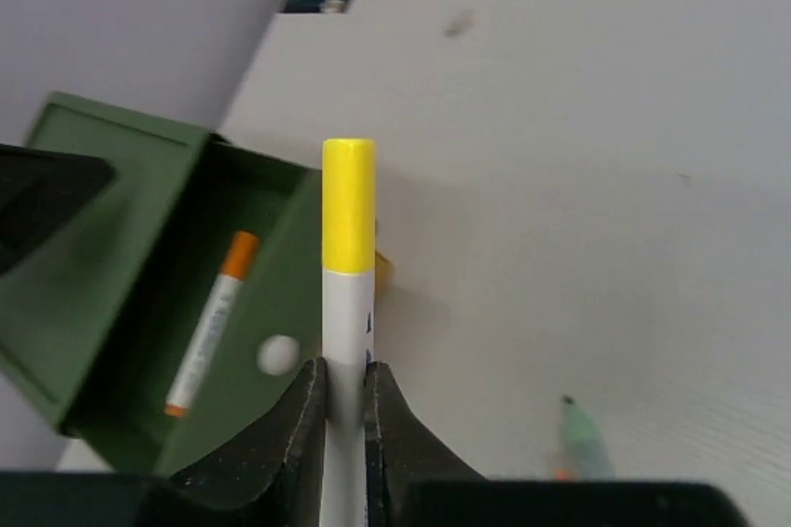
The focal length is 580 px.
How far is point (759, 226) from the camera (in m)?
0.36
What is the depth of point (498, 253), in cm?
44.8
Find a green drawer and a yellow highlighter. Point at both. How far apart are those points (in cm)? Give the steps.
Green drawer: pixel (88, 325), depth ≈ 32.1 cm
Yellow highlighter: pixel (349, 158), depth ≈ 12.9 cm
Difference in the image plane ≈ 16.0 cm
Depth difference = 32.1 - 12.9 = 19.2 cm
Total distance = √(difference in the image plane² + depth difference²) = √(16.0² + 19.2²) = 25.0 cm
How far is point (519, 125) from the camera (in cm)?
47.2
